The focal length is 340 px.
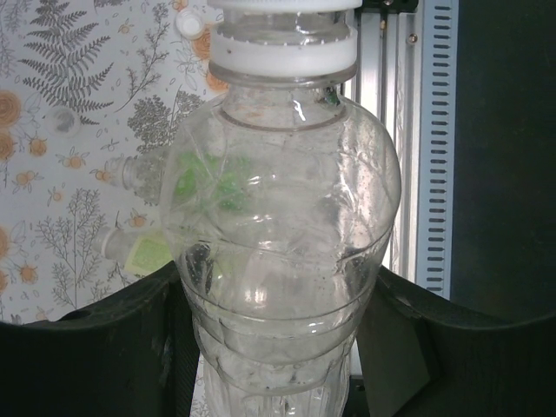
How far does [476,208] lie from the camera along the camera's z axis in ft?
1.264

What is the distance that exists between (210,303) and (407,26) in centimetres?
41.3

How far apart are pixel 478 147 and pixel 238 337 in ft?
1.307

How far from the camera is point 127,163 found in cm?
37.3

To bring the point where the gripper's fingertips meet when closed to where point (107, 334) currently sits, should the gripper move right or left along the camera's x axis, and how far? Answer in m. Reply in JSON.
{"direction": "left", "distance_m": 0.033}

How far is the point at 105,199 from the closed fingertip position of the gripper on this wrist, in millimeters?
293

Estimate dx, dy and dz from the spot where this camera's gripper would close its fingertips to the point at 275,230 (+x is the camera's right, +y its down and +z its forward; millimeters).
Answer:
(-1, -14, -74)

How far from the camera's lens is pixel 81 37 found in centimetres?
37.2

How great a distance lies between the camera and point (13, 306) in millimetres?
369

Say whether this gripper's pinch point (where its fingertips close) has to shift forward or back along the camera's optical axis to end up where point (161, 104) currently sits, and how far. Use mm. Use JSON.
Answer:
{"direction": "forward", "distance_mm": 225}

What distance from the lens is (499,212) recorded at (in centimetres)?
38.6

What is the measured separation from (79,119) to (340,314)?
39.0 cm

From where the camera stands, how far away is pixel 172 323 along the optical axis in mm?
100

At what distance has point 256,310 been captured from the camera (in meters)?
0.080

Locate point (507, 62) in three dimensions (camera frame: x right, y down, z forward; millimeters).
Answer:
(268, -168, 387)

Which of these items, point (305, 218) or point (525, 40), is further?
point (525, 40)

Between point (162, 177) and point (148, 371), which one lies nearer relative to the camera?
point (148, 371)

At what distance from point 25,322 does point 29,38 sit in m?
0.312

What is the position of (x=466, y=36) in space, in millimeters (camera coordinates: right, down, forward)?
(219, -197, 385)

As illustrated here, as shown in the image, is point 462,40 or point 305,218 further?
point 462,40

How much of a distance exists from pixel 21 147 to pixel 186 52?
0.686 ft

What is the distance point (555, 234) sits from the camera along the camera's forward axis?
0.388 meters

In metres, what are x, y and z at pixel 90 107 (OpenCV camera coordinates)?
(-0.203, -0.112, 0.372)

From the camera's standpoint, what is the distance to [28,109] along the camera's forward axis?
0.370m

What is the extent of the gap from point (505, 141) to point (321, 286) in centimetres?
41.0
